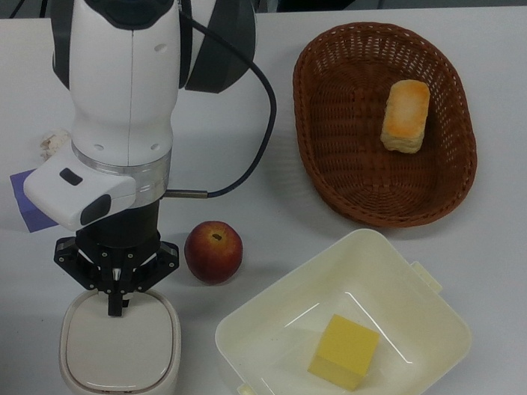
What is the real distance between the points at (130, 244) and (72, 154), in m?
0.102
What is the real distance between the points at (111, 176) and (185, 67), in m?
0.122
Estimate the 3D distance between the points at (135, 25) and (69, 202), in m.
0.149
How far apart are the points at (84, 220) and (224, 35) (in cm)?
19.7
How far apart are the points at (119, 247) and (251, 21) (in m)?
0.231
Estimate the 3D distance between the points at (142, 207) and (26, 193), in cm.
10.3
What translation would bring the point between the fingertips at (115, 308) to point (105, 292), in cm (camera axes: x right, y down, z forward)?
-0.7, -2.0, -3.9
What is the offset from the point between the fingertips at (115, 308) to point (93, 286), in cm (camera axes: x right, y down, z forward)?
-1.8, -2.6, -4.4
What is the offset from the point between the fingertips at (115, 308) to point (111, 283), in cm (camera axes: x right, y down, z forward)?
0.1, -2.9, -4.7
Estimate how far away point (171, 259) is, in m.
0.670
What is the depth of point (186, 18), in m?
0.560
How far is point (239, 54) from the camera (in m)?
0.580
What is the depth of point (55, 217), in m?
0.542
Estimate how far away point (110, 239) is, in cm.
61.2
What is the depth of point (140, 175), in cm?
55.4
